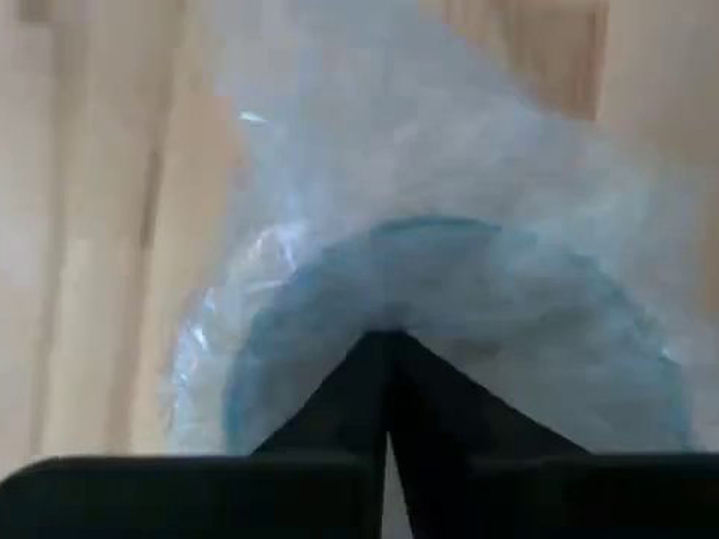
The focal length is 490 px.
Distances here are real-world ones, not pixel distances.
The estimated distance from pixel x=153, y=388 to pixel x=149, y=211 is 0.08 m.
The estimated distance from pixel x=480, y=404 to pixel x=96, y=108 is 0.23 m.
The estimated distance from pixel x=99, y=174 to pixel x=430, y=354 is 0.20 m.
